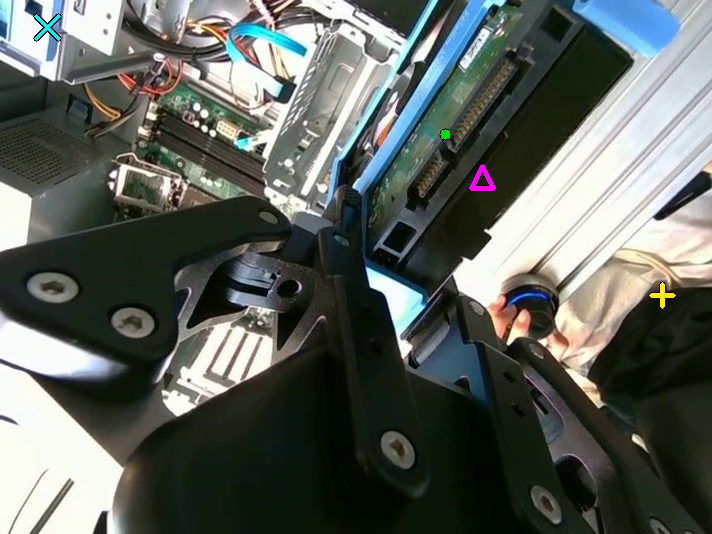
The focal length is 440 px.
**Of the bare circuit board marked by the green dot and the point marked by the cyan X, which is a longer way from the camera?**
the point marked by the cyan X

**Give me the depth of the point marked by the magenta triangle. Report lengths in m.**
approx. 0.116 m

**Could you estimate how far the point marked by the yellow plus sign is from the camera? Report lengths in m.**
approx. 0.715 m

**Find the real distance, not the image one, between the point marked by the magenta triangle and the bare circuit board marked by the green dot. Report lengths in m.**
approx. 0.015 m

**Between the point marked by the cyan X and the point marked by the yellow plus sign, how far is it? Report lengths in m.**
approx. 0.850 m

